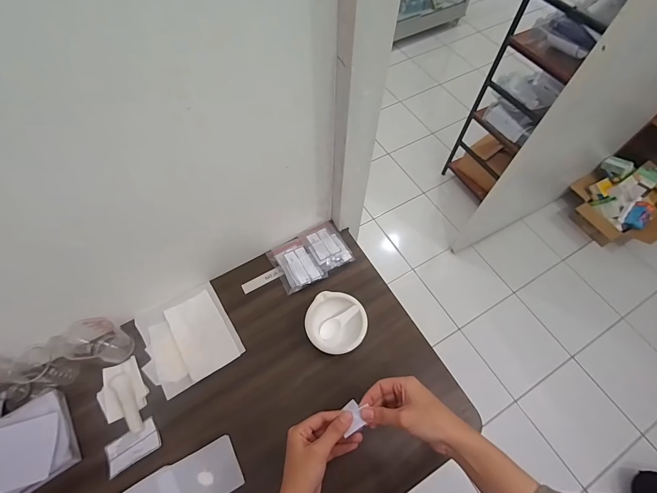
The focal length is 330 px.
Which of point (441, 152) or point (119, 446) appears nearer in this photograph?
point (119, 446)

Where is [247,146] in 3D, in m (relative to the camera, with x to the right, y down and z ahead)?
(-0.151, -0.188, 0.624)

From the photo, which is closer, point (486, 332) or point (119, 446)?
point (119, 446)

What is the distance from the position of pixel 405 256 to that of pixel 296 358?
1.050m

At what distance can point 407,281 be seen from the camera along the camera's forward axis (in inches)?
59.38

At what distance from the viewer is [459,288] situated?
1.448 m

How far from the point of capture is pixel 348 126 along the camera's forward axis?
1.446 ft

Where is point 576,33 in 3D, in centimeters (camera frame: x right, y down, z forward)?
(77.3, -66.4, 103.1)

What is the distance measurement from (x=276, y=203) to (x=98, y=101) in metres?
0.321

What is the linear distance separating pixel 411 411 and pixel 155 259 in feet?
1.609

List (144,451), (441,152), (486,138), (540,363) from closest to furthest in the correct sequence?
1. (144,451)
2. (540,363)
3. (486,138)
4. (441,152)

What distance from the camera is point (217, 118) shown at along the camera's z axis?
1.978 feet

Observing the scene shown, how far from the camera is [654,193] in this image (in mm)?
1490

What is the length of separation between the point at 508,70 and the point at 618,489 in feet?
4.943

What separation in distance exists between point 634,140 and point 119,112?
83.84 inches

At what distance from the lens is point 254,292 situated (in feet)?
2.032

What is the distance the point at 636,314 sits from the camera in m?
1.366

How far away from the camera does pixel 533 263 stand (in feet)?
4.983

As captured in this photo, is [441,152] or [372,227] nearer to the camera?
[372,227]

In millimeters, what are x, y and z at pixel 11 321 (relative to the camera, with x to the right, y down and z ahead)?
(-467, 110, 489)

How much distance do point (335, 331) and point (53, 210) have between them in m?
0.479

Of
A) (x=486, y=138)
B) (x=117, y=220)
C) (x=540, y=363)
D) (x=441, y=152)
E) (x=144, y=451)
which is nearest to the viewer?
(x=144, y=451)

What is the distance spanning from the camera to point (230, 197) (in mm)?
635
